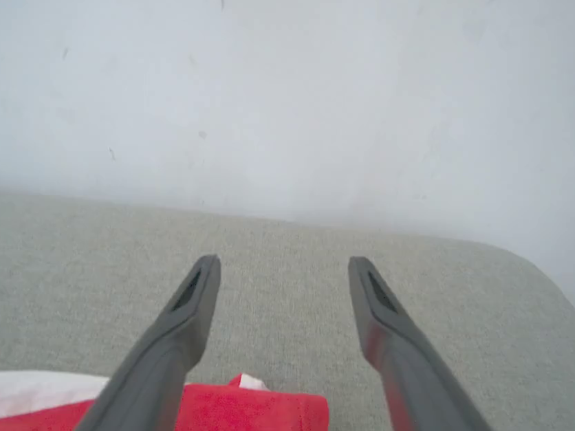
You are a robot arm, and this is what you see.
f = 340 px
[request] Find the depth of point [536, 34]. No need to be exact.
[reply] Approx. 0.35 m
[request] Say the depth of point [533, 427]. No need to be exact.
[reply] Approx. 0.24 m
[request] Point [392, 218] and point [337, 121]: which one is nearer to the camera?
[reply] Point [337, 121]
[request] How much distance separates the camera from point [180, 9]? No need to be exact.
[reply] Approx. 0.35 m
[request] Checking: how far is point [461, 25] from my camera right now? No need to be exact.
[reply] Approx. 0.35 m
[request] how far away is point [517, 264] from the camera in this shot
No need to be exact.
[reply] Approx. 0.40 m
